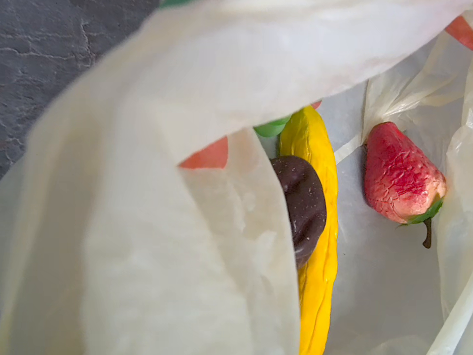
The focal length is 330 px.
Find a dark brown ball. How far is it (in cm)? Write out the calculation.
Position in the image: (306, 209)
Edges: (292, 156), (314, 247)
Apparent size = √((314 − 292)² + (247 − 156)²) = 94 px
Real size ≈ 4.7 cm
Distance = focal length × real size ÷ apparent size = 330 × 4.7 ÷ 94 = 16.5 cm
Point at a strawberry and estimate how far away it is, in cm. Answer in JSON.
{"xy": [401, 173], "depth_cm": 22.8}
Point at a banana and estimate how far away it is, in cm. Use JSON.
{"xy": [322, 267], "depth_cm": 17.9}
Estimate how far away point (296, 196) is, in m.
0.17
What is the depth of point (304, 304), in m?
0.17
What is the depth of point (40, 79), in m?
0.14
